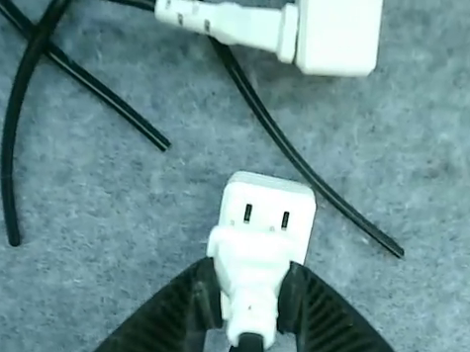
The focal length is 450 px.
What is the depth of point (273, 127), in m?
0.141
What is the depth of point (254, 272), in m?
0.120
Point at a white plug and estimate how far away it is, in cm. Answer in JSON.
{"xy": [261, 234], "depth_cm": 13.0}
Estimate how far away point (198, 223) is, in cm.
15.6
